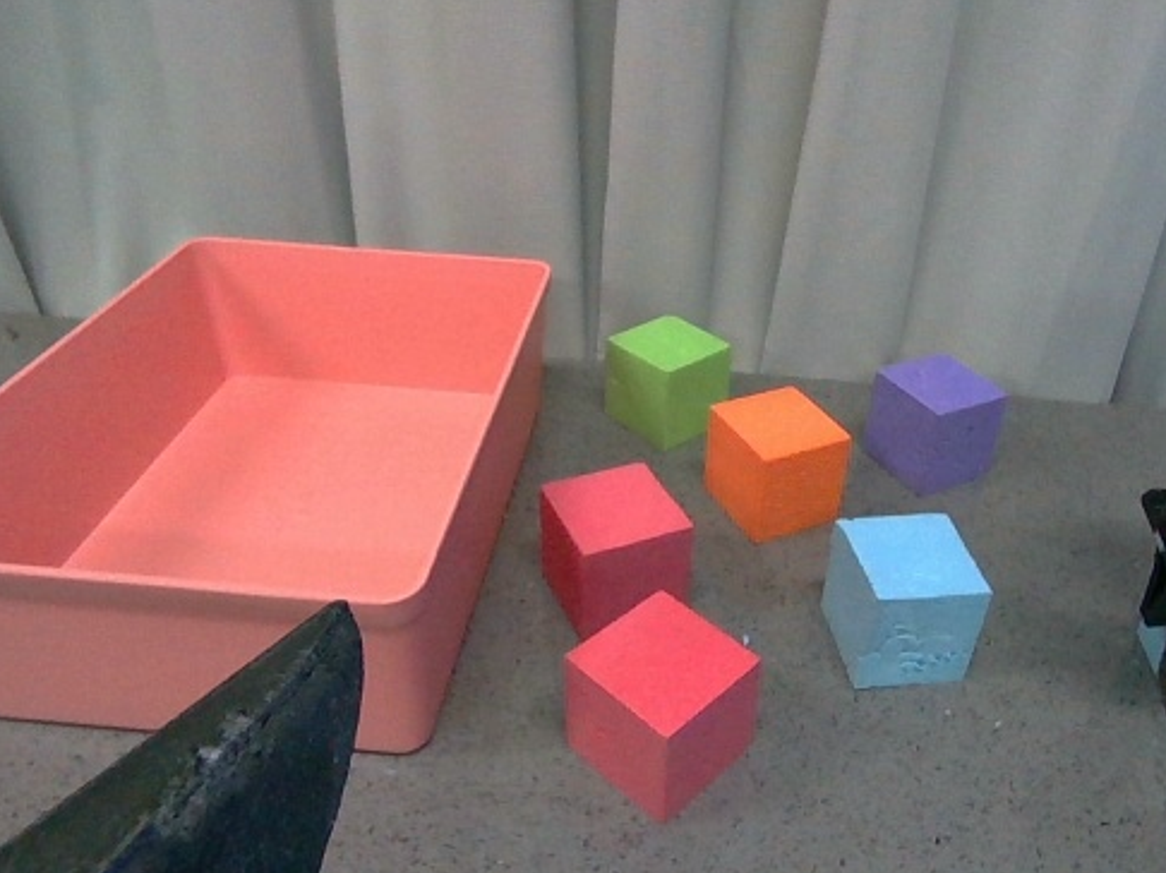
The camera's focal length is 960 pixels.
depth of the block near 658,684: 0.387 metres
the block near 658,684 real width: 0.082 metres
